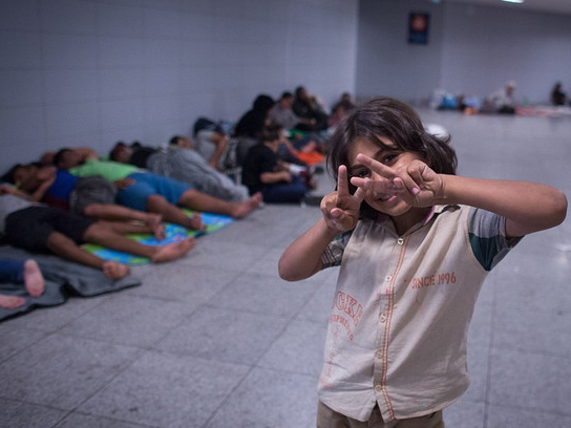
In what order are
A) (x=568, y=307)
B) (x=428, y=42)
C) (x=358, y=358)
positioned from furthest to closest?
(x=428, y=42) → (x=568, y=307) → (x=358, y=358)

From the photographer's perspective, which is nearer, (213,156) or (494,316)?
(494,316)

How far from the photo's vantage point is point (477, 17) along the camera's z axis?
18.7 meters

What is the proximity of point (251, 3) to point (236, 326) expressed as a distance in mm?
7402

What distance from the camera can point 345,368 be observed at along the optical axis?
1.30 m

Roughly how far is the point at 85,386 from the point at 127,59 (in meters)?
4.89

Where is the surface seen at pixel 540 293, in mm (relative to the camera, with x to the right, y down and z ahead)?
(1655, 515, 3922)

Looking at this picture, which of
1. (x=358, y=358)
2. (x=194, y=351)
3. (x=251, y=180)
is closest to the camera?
(x=358, y=358)

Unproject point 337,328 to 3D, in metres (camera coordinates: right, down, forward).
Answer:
(0.12, 0.25, 1.33)

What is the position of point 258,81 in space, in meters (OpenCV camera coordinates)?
(-0.45, -2.23, 10.09)

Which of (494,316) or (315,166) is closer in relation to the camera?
(494,316)

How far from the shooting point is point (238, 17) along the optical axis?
9.19m

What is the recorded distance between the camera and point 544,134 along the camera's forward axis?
40.8 feet

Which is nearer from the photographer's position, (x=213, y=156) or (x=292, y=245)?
(x=292, y=245)

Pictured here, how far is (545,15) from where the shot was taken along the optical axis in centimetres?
1973

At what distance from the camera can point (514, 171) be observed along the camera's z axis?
8130 mm

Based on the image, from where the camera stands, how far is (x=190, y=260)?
4.45 metres

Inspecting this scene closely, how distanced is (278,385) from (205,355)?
47cm

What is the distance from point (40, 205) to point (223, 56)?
4858mm

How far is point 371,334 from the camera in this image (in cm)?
127

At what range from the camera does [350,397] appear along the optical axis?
4.23ft

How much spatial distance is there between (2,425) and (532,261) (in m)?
3.73

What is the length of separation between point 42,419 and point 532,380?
2.18 meters
